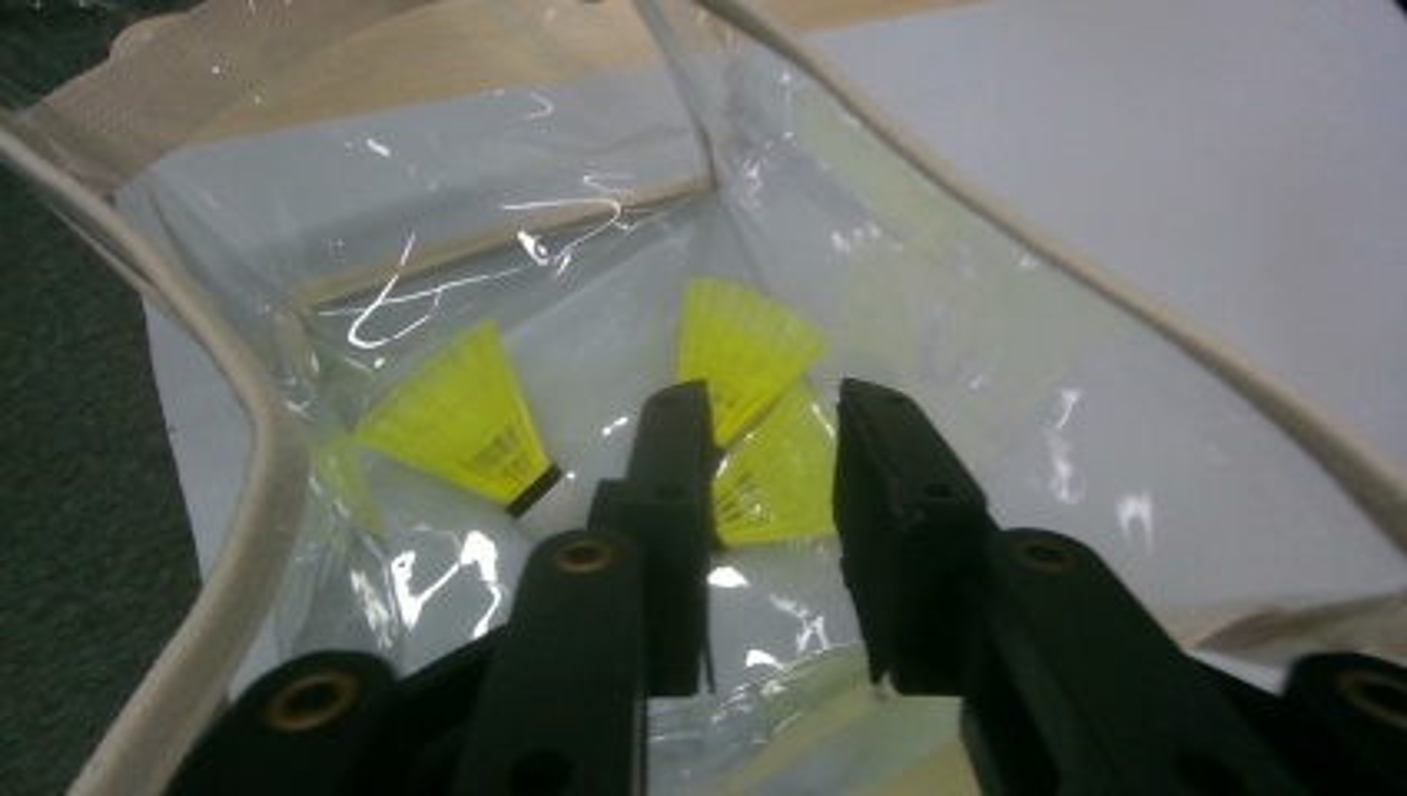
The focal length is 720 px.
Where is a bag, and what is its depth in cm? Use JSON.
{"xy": [466, 207], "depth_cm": 32.0}
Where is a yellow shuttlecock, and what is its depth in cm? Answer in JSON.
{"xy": [748, 349], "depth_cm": 29.2}
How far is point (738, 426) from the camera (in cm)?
29.0
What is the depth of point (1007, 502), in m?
0.325
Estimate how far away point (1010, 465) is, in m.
0.332
